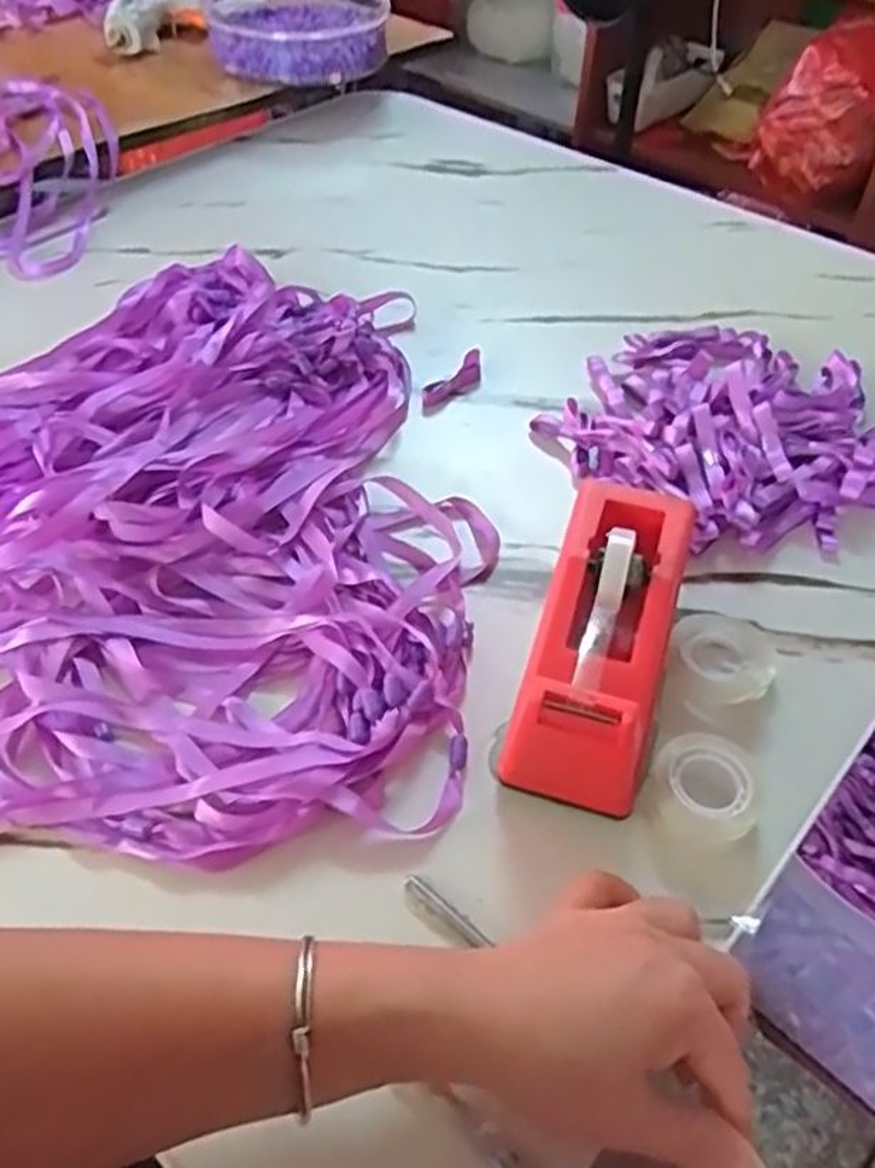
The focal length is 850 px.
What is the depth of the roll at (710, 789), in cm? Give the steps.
Edge pixels: (709, 733), (709, 846)
True size ~ 5.0 cm
Size in pixels = 846 - 733 = 113 px
Distance from the camera = focal length * true size / size in pixels = 850 * 5.0 / 113 = 37.6 cm
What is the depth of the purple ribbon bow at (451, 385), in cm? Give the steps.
Edge pixels: (422, 410), (480, 363)
True size ~ 5.2 cm
Size in pixels = sqrt((480 - 422)**2 + (410 - 363)**2) = 75 px
Distance from the camera = focal length * true size / size in pixels = 850 * 5.2 / 75 = 58.9 cm
